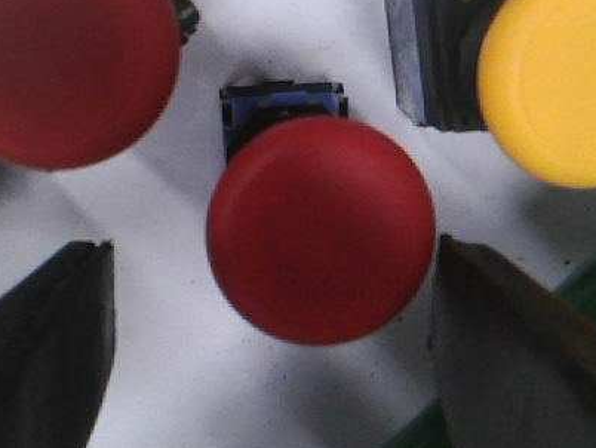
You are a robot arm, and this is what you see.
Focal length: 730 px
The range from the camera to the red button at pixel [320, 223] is 11.8 cm.
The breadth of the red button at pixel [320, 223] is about 3.7 cm.
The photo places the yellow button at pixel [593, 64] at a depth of 11.9 cm.
